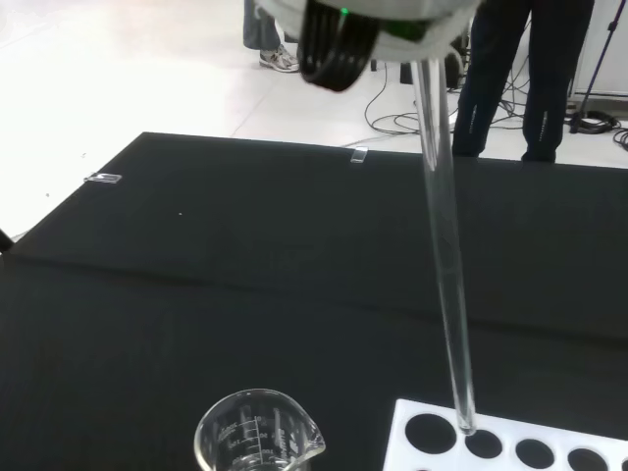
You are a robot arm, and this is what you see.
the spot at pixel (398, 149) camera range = 2.572 meters
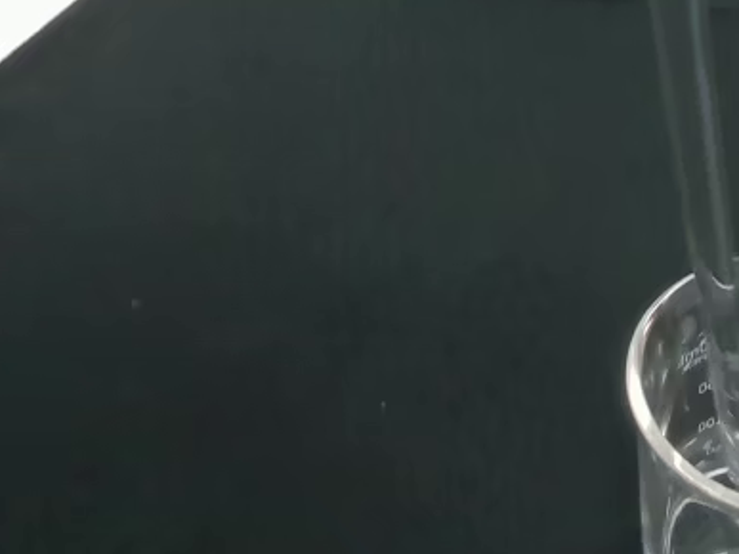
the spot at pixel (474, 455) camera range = 0.355 meters
